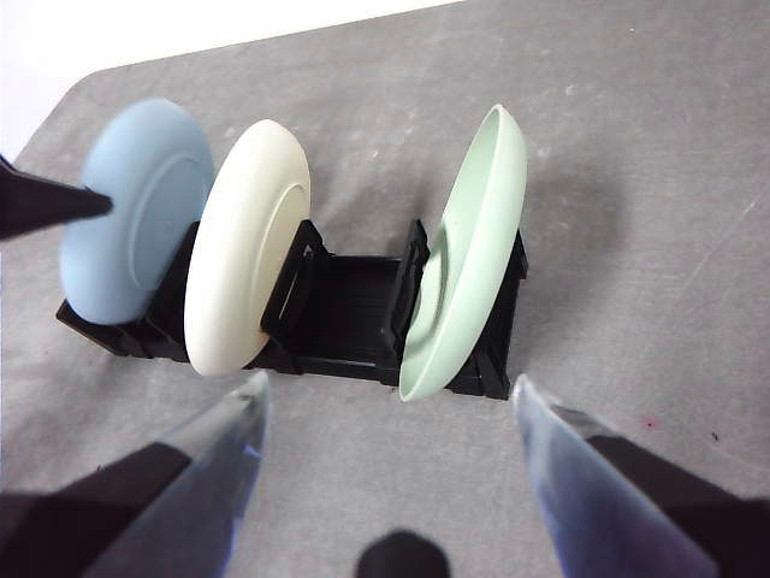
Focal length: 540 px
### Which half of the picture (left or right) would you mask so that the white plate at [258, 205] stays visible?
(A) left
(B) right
B

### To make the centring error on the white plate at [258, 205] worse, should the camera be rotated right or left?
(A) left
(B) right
B

